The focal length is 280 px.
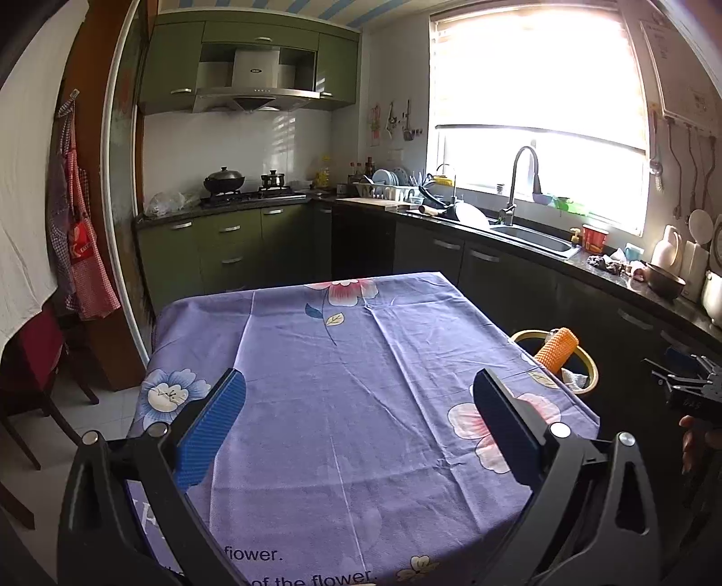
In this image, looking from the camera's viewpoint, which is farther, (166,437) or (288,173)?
(288,173)

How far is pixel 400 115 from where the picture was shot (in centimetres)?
174.7

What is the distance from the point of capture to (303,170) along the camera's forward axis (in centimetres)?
230.9

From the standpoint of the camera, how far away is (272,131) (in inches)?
78.95

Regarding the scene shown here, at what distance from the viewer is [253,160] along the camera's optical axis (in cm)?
200.8

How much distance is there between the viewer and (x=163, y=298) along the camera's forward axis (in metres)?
1.544

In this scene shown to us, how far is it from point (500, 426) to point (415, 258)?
1.228m

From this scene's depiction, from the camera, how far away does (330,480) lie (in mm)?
230

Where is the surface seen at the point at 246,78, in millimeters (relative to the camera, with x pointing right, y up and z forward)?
(-827, 1601, 1457)

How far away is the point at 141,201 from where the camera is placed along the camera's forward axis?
60.43 inches

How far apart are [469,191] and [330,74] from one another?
1.505m

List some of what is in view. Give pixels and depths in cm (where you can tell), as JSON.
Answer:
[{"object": "red chair", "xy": [32, 355]}, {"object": "purple flowered tablecloth", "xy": [352, 369], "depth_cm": 39.2}, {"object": "stove", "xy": [241, 197], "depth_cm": 184.2}]

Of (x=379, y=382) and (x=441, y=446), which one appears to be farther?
(x=379, y=382)

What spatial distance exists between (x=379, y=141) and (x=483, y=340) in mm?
2012

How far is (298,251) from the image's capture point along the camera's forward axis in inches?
80.36

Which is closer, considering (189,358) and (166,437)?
(166,437)

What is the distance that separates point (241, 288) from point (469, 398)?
183.0 cm

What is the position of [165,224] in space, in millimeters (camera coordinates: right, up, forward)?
(-1211, 446, 1393)
